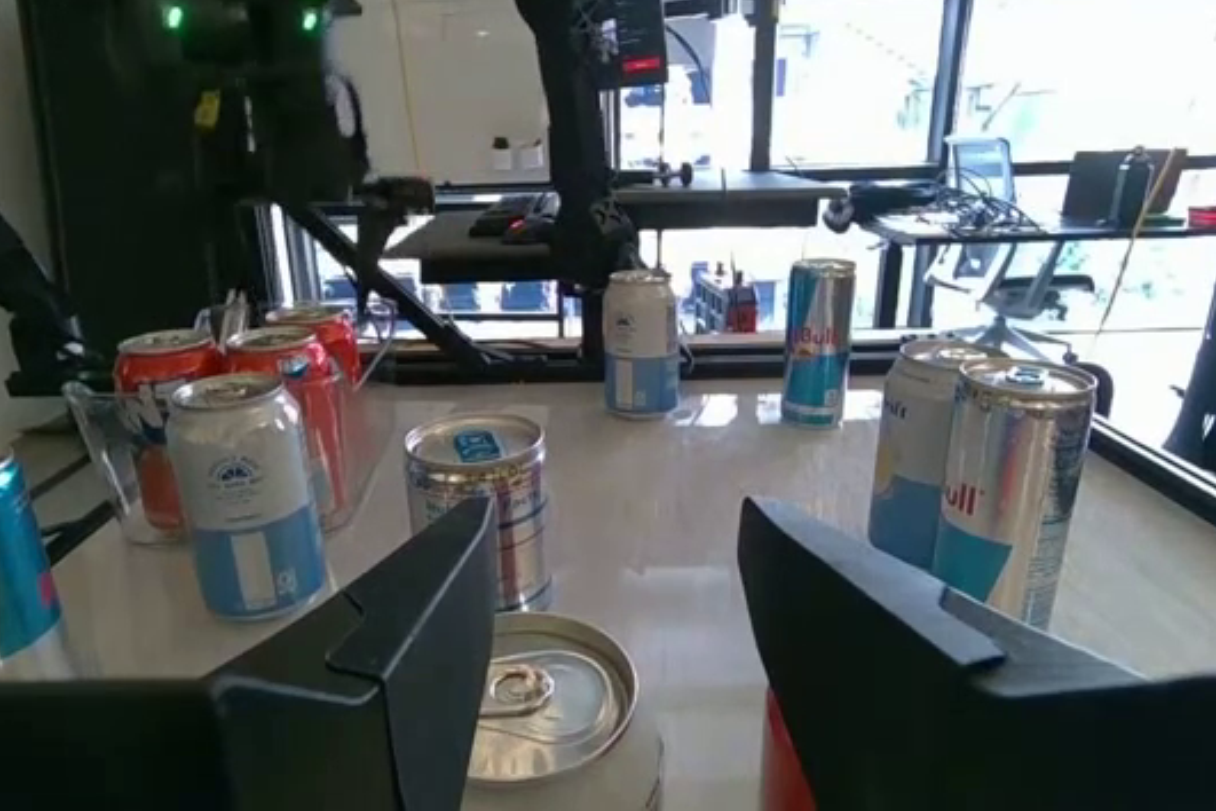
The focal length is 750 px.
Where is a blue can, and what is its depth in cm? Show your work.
Pixel: (823, 280)
Edge pixels: (812, 427), (823, 260)
Size in pixels = √((823 − 812)² + (427 − 260)²) = 167 px
Actual size ≈ 13.9 cm
Depth = focal length × actual size / size in pixels = 750 × 13.9 / 167 = 62.4 cm
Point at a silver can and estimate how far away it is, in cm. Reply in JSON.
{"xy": [477, 454], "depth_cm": 26.6}
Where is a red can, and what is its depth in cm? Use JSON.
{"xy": [170, 356], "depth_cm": 44.0}
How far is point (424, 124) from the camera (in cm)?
316.5
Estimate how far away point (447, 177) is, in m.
3.22
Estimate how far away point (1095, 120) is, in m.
2.99
